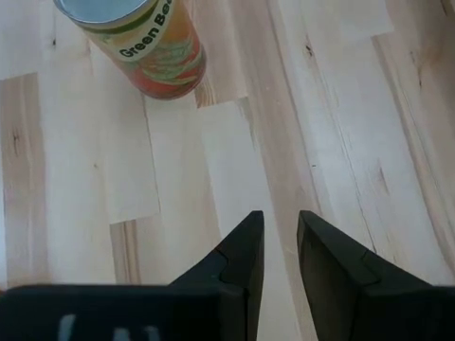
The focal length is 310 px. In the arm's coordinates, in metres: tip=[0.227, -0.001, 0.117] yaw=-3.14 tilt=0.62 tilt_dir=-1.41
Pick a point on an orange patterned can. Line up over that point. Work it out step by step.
Orange patterned can: at (140, 29)
Spot straight below the gripper: (285, 240)
Offset right in the image: about -0.080 m
Offset up in the image: about 0.115 m
Image right, in the arm's axes = (cos(yaw), sin(yaw)) = (cos(-3.14), sin(-3.14)) = (-1.000, -0.002)
Image up, in the arm's axes = (-sin(yaw), cos(yaw)) = (0.002, -1.000)
Move = offset right * image right + offset up * image up = -0.080 * (-1.000, -0.002) + 0.115 * (0.002, -1.000) = (0.080, -0.115) m
Goal = tip + move = (0.227, -0.001) + (0.080, -0.115) = (0.307, -0.116) m
Length of the move = sqrt(0.080^2 + (-0.115)^2) = 0.140 m
Lined up before moving (within 0.02 m)? 0.140 >= 0.02, so no
